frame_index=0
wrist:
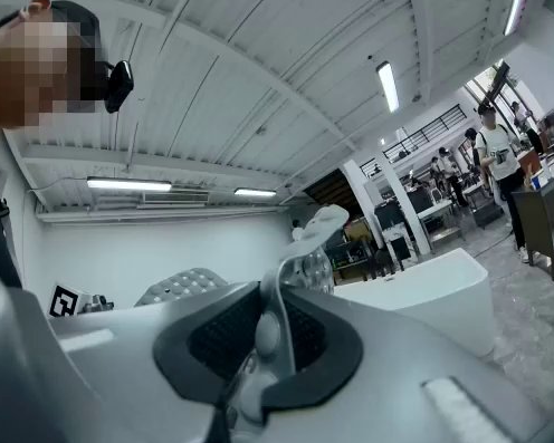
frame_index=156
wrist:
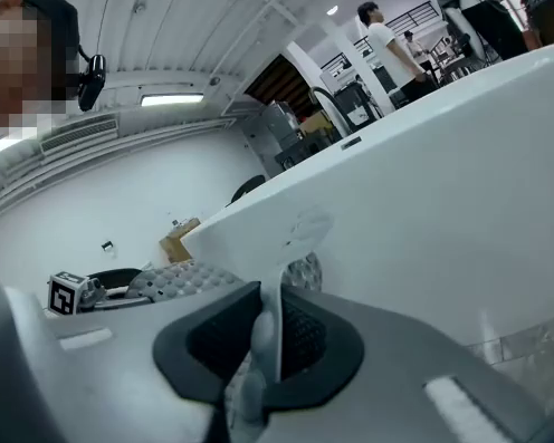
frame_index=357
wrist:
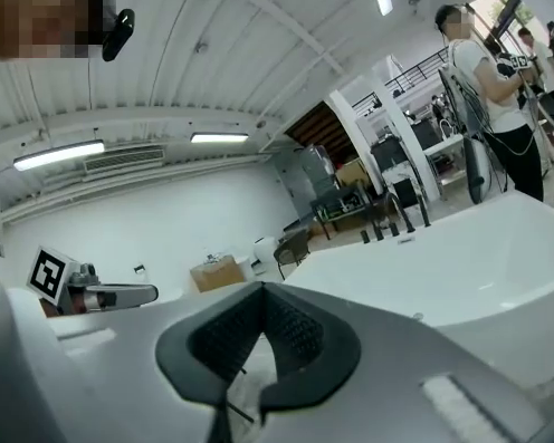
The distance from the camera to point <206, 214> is 3.32 m.
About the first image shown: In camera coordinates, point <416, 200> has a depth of 2.99 m.
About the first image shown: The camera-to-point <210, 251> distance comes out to 3.23 m.
